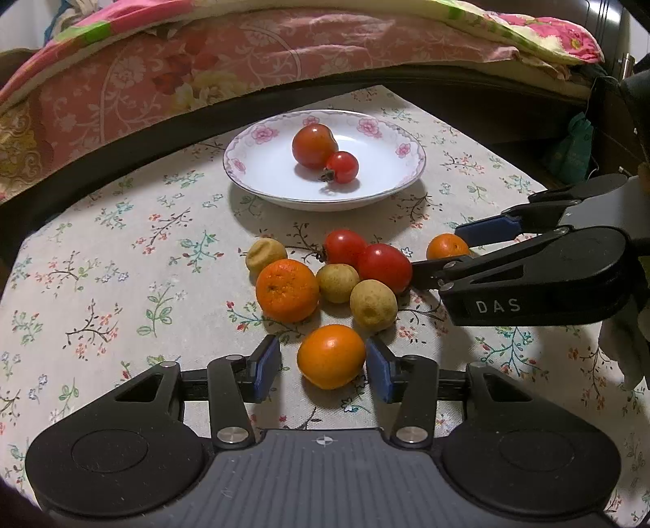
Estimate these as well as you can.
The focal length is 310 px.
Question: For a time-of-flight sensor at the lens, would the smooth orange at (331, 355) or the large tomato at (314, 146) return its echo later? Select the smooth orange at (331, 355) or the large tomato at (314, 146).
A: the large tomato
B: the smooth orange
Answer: A: the large tomato

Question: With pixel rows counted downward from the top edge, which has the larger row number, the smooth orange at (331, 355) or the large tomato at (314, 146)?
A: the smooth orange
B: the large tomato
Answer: A: the smooth orange

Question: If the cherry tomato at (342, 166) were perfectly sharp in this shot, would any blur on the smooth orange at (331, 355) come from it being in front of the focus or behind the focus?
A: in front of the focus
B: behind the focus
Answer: A: in front of the focus

